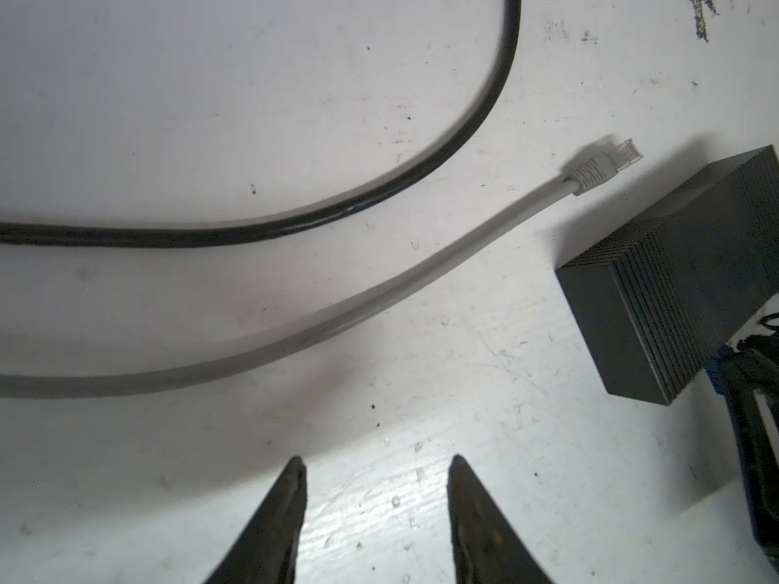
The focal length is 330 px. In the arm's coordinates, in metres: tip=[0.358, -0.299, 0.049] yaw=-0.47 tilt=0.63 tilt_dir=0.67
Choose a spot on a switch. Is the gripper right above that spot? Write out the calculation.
Switch: at (687, 280)
Going straight down, the gripper lands at: (343, 430)
Error right in the picture ≈ 0.155 m
Error up in the picture ≈ 0.057 m
Picture right, in the arm's axes = (cos(yaw), sin(yaw)) = (cos(-0.47), sin(-0.47)) = (0.892, -0.453)
Picture up, in the arm's axes = (-sin(yaw), cos(yaw)) = (0.453, 0.892)
Move = error right × picture right + error up × picture up = 0.155 × (0.892, -0.453) + 0.057 × (0.453, 0.892) = (0.164, -0.019) m
Target = tip + move = (0.358, -0.299) + (0.164, -0.019) = (0.522, -0.318) m
Distance to move = √(0.164² + (-0.019)²) = 0.165 m
Lined up (within 0.02 m)? 0.165 ≥ 0.02, so no
